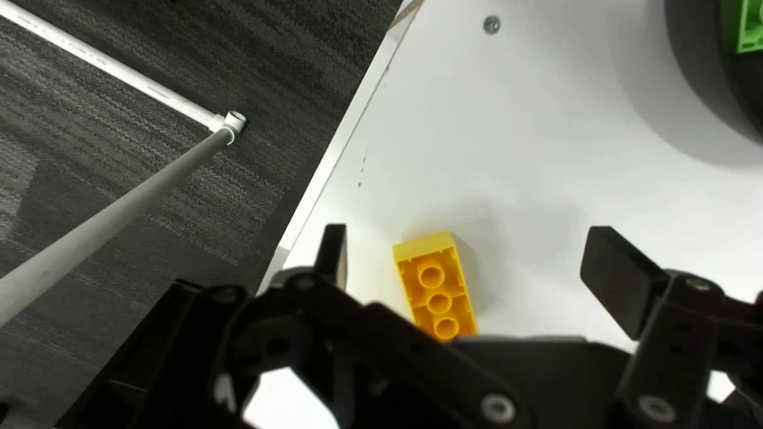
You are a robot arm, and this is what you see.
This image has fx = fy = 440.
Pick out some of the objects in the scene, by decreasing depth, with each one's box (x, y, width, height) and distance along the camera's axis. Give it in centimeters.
1. yellow toy brick: [393, 232, 84, 109]; 22.4 cm
2. black bowl: [665, 0, 98, 144]; 15.0 cm

